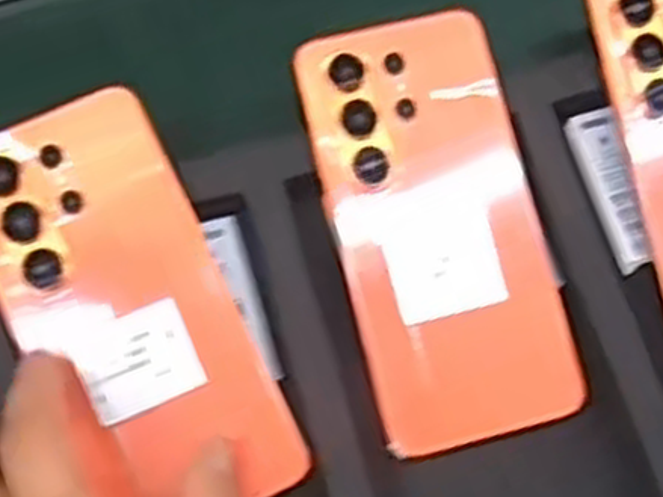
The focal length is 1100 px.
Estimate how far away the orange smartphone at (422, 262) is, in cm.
44.4
